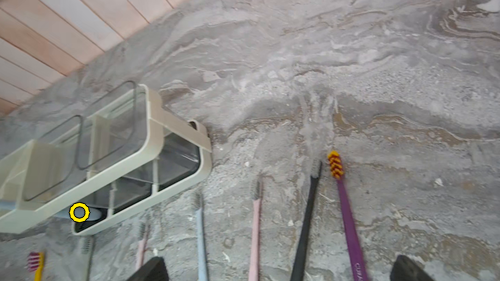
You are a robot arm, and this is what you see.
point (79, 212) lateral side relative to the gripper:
left
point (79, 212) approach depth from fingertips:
16.7 centimetres
